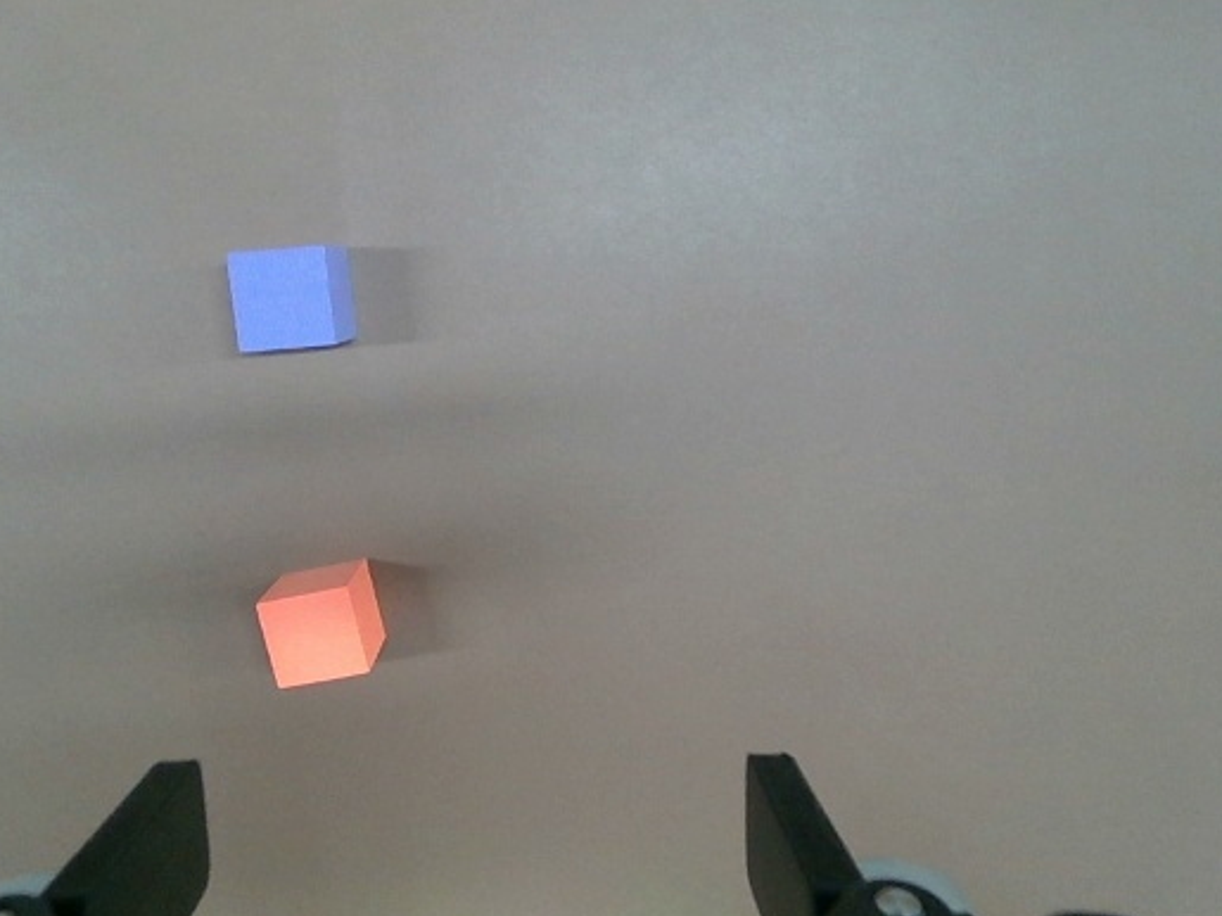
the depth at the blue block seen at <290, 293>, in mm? approximately 541 mm
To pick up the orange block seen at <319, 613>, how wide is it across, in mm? approximately 73 mm
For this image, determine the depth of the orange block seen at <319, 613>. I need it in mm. approximately 585 mm
